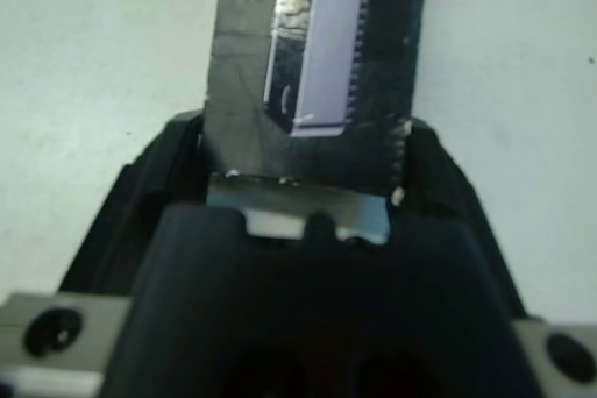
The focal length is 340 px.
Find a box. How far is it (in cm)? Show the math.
Position in the image: (317, 43)
Endpoints: (218, 11), (419, 33)
Size in the image = sqrt((419 - 218)**2 + (33 - 11)**2) = 202 px
True size ~ 5.6 cm
Distance = focal length * true size / size in the image = 340 * 5.6 / 202 = 9.4 cm
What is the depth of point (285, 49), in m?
0.094
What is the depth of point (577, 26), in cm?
15.8
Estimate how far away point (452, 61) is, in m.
0.138
